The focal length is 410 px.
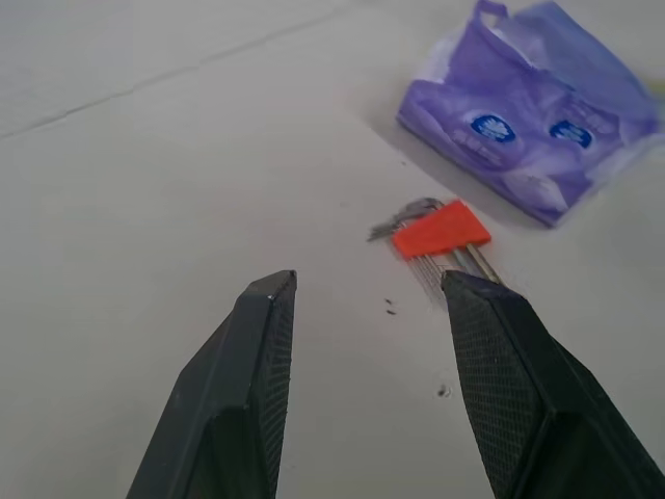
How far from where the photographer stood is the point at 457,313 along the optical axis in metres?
0.093

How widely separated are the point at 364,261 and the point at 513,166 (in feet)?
0.336

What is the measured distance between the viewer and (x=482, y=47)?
0.790ft

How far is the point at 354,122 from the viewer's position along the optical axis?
0.250 metres

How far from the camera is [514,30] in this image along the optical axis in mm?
240

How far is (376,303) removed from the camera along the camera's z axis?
0.170 m

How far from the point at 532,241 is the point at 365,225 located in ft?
0.290

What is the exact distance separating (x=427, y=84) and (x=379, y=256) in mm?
118

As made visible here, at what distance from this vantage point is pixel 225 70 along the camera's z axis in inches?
10.23

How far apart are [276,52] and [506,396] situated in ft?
0.909

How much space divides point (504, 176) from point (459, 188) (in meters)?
0.025

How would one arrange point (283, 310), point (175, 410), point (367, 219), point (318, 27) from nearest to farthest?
point (175, 410) → point (283, 310) → point (367, 219) → point (318, 27)

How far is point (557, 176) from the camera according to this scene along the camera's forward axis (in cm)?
21.4

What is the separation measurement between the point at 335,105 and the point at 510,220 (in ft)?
0.414

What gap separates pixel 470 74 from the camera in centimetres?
24.2

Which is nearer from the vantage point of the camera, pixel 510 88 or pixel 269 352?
pixel 269 352

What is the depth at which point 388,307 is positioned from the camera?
16.9 centimetres

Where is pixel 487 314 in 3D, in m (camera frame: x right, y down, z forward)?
(0.028, 0.012, 0.075)

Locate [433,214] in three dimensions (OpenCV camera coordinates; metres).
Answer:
(0.051, -0.019, 0.210)

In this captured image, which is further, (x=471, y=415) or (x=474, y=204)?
(x=474, y=204)

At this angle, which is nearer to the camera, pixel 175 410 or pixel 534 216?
pixel 175 410

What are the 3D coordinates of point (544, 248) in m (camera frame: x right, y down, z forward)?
(0.108, -0.001, 0.209)

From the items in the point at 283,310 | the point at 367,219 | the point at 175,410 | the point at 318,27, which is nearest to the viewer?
the point at 175,410
